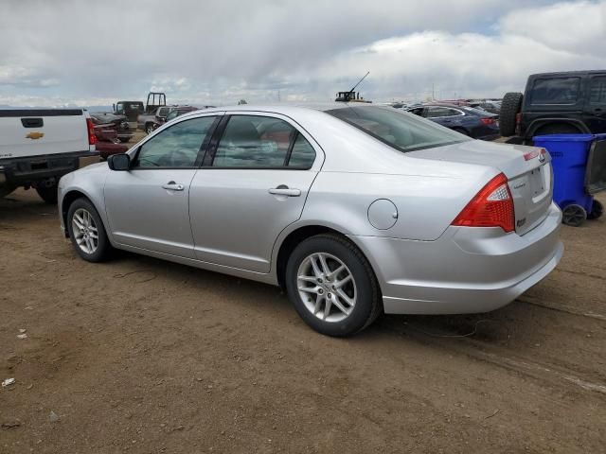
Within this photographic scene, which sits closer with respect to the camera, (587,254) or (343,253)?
(343,253)

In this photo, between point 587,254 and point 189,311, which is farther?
point 587,254

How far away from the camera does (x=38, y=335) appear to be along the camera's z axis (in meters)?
3.76

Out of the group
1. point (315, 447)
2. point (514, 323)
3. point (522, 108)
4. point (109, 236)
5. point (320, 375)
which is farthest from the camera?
point (522, 108)

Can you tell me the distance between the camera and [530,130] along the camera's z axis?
942 cm

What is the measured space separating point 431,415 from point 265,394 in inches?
35.2

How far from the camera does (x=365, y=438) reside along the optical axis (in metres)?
2.55

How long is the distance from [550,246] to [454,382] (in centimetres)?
116

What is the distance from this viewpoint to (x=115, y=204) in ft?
16.0

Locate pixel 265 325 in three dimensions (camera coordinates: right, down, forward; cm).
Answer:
(-27, 72, 385)

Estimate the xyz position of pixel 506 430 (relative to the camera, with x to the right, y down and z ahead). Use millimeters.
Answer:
(984, 988, 2572)

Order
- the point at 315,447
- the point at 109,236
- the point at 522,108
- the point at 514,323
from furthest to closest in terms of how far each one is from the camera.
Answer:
the point at 522,108 > the point at 109,236 > the point at 514,323 > the point at 315,447

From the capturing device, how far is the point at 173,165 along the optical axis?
444cm

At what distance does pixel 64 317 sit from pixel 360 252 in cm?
237

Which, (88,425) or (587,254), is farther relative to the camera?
(587,254)

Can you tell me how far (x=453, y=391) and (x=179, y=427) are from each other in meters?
1.48

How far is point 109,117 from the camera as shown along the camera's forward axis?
29.1 meters

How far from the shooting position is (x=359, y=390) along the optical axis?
9.74 feet

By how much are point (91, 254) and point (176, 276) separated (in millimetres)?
1040

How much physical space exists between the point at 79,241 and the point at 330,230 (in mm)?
3236

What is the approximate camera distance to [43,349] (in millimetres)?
3549

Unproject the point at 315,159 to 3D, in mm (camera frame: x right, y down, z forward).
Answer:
(86, -453, 3555)

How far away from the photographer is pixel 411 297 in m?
3.17
